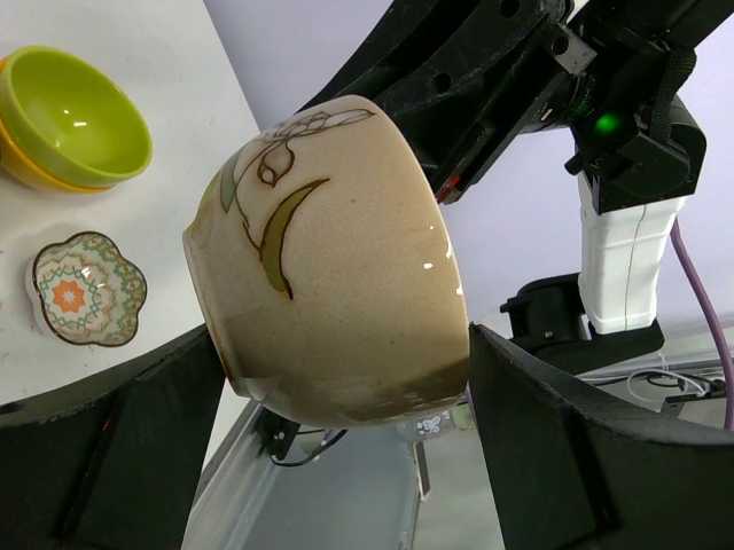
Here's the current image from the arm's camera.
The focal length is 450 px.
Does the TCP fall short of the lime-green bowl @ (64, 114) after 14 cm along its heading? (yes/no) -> Yes
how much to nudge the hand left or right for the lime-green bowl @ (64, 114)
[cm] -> 25.0 cm left to line up with the lime-green bowl @ (64, 114).
